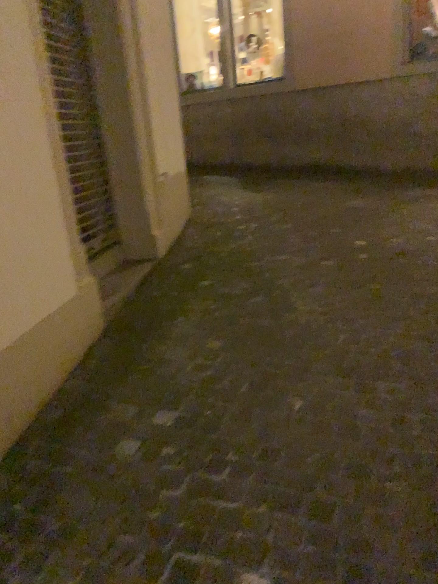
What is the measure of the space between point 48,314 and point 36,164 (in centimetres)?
70

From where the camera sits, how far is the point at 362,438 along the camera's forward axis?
1862 mm

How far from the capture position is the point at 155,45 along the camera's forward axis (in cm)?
407

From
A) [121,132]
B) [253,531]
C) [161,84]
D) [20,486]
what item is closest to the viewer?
[253,531]

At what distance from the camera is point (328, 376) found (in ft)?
7.40

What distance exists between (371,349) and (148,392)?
3.69 feet

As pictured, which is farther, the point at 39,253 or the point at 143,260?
the point at 143,260

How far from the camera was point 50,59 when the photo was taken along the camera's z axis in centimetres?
327

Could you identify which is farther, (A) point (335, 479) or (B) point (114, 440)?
(B) point (114, 440)

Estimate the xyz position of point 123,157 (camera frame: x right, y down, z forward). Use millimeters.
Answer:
(-731, -988, 3764)

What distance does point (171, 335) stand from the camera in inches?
107

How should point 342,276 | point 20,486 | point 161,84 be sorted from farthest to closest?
point 161,84, point 342,276, point 20,486

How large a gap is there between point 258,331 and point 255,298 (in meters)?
0.43

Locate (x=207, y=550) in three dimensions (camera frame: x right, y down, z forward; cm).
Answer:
(-3, 79, 146)

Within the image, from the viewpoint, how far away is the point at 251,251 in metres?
3.99

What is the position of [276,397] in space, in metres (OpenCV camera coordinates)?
(0.25, 0.49, 2.14)

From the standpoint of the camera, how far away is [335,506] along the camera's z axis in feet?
5.17

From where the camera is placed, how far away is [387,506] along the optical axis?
156cm

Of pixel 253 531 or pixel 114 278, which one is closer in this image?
pixel 253 531

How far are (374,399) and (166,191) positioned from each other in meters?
2.91

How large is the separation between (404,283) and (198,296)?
1344mm

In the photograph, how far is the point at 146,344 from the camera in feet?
8.67

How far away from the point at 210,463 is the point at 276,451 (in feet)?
0.82
